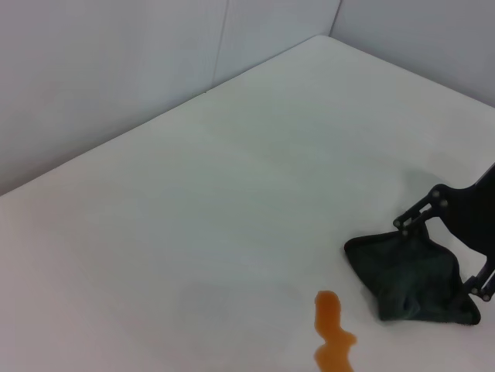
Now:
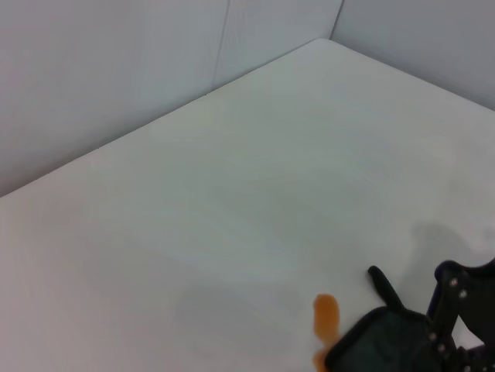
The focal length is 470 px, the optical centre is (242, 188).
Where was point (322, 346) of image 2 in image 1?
[324, 342]
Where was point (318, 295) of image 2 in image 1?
[319, 292]
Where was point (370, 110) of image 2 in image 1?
[370, 107]
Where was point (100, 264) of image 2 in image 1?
[100, 262]
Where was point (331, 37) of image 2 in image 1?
[330, 34]
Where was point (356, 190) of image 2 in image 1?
[356, 186]
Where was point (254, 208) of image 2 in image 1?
[255, 205]
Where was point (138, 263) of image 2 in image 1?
[139, 261]
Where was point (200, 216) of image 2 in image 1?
[201, 214]
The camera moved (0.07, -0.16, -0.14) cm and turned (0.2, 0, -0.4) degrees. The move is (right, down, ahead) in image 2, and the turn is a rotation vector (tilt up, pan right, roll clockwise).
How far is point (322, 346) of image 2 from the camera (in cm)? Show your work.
Same point in image 1: (324, 342)
Lens distortion: small
With the camera's turn undone = (324, 342) rotated by (-0.2, 0, 0.4) degrees = (323, 344)
Disparity in y = 344 - 346 = -2 px, too small to triangulate
Depth ≈ 37.7 cm
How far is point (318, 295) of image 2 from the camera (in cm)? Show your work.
Same point in image 1: (319, 292)
Lens distortion: small
With the camera's turn undone = (319, 292) rotated by (-0.2, 0, 0.4) degrees = (318, 294)
Disparity in y = 294 - 295 = -1 px, too small to triangulate
Depth ≈ 41.5 cm
